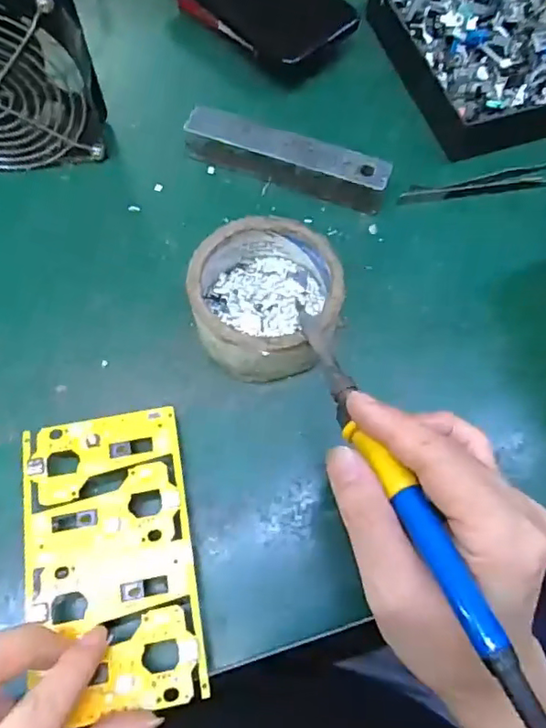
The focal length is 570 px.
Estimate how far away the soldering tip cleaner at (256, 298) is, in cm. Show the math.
Endpoints: (265, 216), (265, 382)
True size ≈ 9.6 cm
Apparent size = 382 - 216 = 166 px
Depth = focal length * true size / apparent size = 570 * 9.6 / 166 = 33.0 cm
